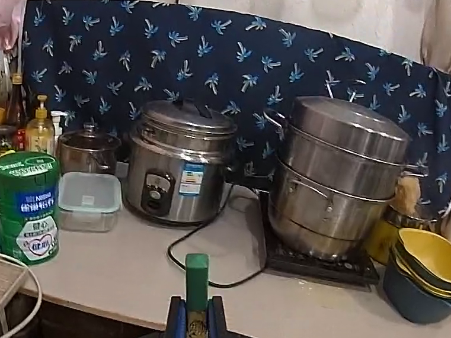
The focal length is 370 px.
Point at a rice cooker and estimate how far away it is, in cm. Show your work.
Position in the image: (178, 177)
Opposite edges: (131, 153), (224, 175)
Apparent size = √((224 − 131)² + (175 − 153)²) = 96 px
Real size ≈ 22.0 cm
Distance = focal length × real size / apparent size = 370 × 22.0 / 96 = 84.8 cm
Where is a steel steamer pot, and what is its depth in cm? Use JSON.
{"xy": [338, 177], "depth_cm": 67.6}
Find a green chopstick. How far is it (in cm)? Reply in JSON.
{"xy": [197, 295], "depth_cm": 10.9}
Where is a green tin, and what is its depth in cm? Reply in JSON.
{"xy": [27, 206], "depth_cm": 57.9}
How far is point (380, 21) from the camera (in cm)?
94.2
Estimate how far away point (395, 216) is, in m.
0.855
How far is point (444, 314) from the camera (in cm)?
66.1
